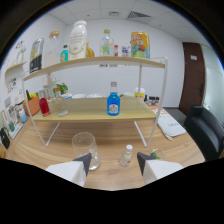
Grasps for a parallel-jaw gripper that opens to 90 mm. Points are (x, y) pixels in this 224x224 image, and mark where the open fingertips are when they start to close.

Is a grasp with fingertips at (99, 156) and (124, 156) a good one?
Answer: No

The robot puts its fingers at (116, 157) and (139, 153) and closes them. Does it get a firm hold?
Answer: Yes

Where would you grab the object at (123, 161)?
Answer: [[116, 154], [138, 153]]

